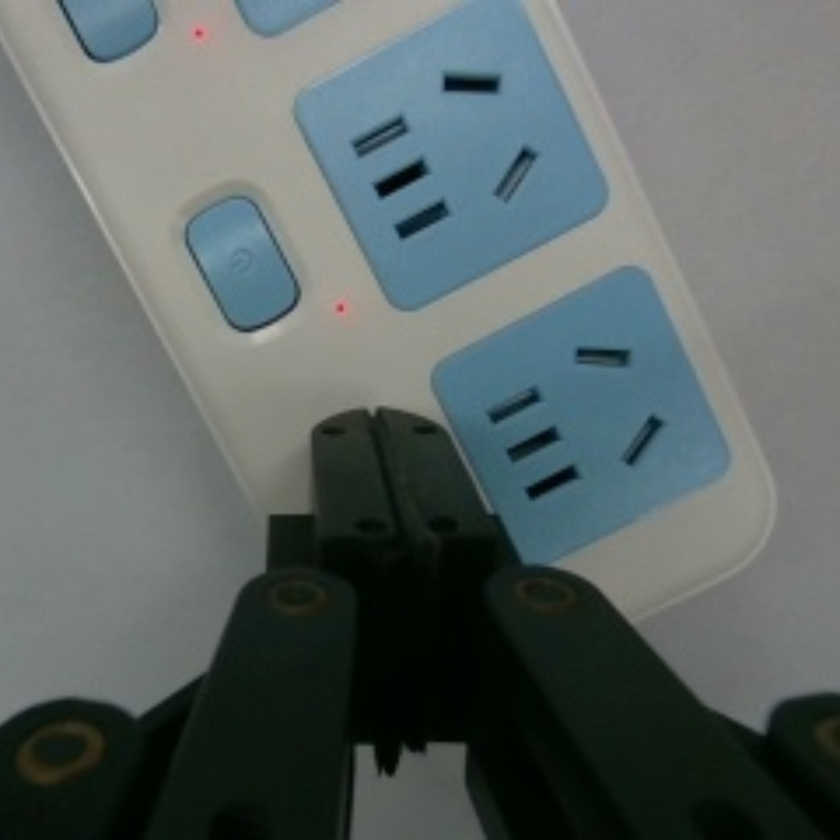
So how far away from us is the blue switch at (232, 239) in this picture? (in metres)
Looks like 0.108 m.
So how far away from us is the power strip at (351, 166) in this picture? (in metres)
Looks like 0.106 m.
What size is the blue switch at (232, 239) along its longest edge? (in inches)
close to 0.7 in
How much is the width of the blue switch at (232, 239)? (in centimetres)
Around 1.1 cm across.
